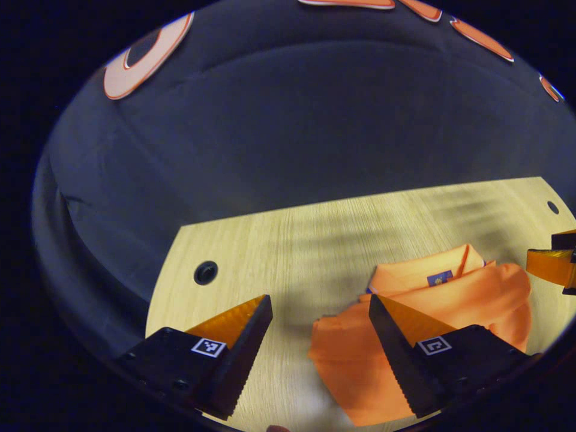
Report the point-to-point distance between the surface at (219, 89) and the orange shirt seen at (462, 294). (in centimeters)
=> I'd say 44.5 cm.
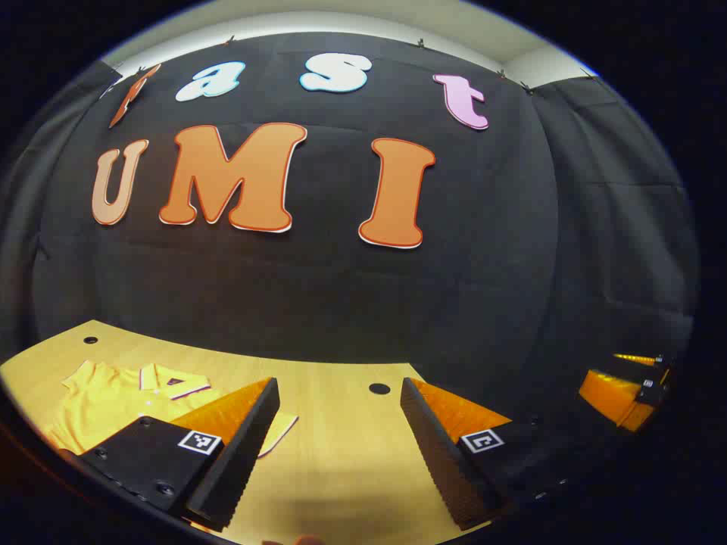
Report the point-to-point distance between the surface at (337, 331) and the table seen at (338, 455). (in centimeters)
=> I'd say 38.4 cm.
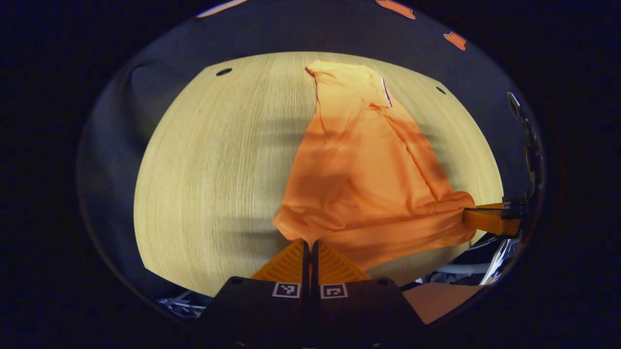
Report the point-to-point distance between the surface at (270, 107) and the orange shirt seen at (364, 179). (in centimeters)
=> I'd say 23.0 cm.
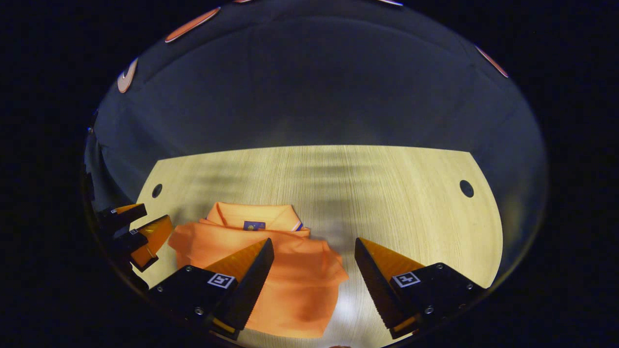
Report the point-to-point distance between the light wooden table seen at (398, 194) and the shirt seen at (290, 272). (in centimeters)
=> I'd say 24.7 cm.
